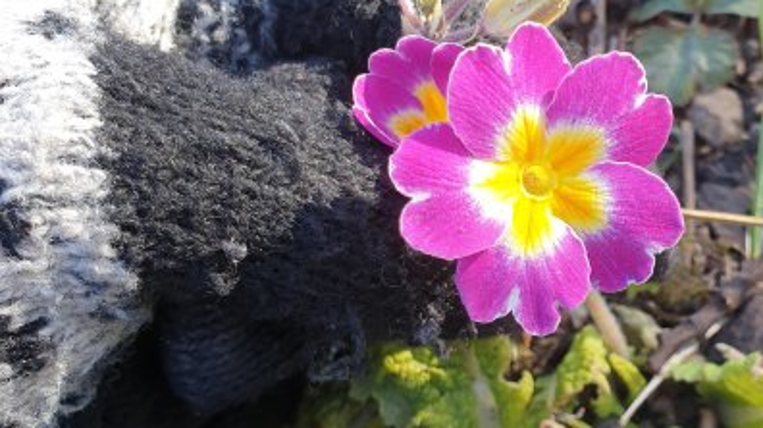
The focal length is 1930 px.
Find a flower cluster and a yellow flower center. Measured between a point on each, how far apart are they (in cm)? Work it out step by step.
Flower cluster: at (528, 170), depth ~ 21.8 cm
Yellow flower center: at (544, 180), depth ~ 21.8 cm
Difference across the image ~ 0.2 cm
Depth difference = 21.8 - 21.8 = 0.0 cm
Distance = sqrt(difference across the image**2 + depth difference**2) = sqrt(0.2**2 + 0.0**2) = 0.2 cm
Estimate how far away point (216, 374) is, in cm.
23.0
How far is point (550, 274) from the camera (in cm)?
21.3
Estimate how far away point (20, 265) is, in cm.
20.8
